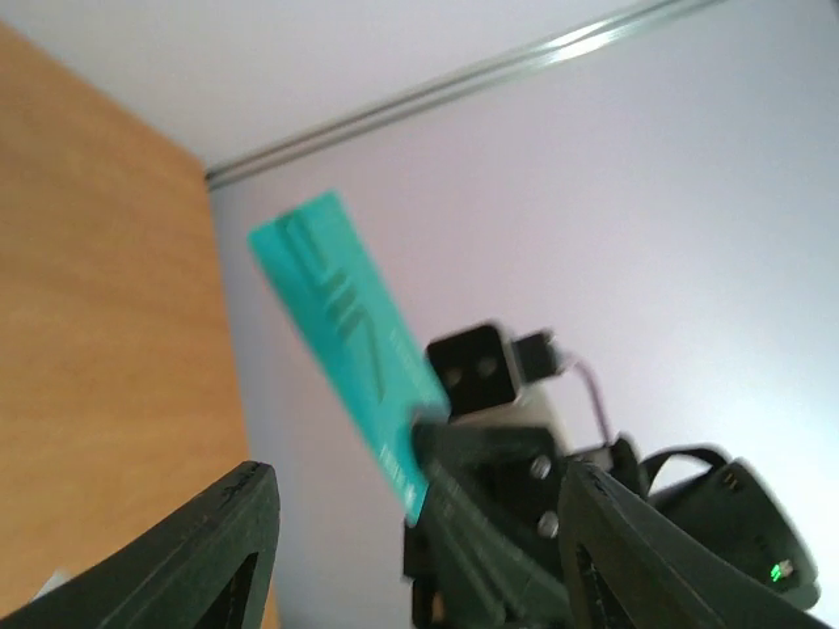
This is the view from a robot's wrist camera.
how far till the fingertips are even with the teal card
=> 5.2 cm
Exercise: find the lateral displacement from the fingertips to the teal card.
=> 2.8 cm left
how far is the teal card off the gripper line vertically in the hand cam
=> 2.7 cm up
